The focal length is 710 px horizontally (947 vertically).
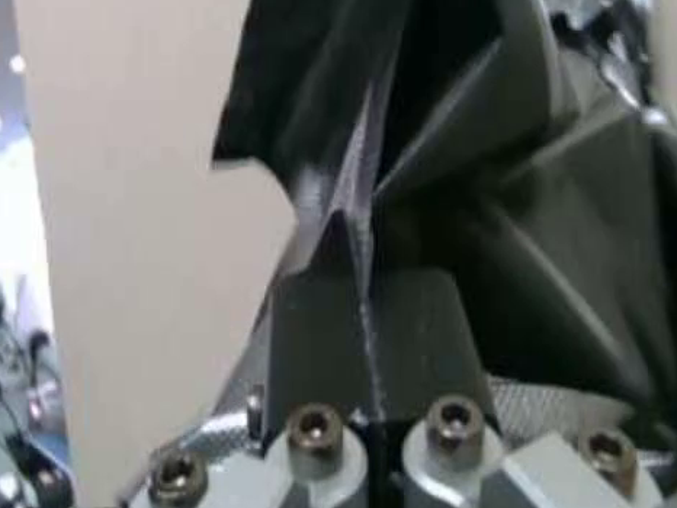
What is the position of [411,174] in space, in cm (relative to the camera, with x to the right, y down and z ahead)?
(1.4, -1.2, 13.7)

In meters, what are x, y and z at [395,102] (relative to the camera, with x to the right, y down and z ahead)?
(0.011, -0.023, 0.142)

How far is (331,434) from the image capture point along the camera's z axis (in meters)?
0.10

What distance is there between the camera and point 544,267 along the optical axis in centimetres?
14.5

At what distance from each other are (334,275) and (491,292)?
0.03 metres

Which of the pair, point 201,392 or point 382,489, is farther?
point 201,392

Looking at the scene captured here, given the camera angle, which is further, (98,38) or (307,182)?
(98,38)

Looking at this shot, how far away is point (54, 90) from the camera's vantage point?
2.180 ft

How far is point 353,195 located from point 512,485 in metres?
0.06

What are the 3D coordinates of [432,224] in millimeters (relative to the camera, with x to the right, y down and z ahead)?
(18, -5, 142)

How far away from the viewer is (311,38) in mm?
152

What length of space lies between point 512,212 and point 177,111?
420 mm

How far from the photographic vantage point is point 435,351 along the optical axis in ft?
0.38

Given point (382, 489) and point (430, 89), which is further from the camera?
point (430, 89)

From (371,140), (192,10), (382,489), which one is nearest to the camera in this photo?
(382,489)

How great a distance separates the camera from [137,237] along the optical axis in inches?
22.87

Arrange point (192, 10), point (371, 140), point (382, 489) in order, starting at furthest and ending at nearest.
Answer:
1. point (192, 10)
2. point (371, 140)
3. point (382, 489)

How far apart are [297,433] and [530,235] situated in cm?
7.2

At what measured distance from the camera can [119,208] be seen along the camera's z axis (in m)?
0.59

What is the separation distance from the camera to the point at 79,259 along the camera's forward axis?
25.56 inches

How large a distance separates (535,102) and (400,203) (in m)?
0.03

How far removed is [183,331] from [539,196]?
43.1cm

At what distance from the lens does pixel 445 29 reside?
142 mm
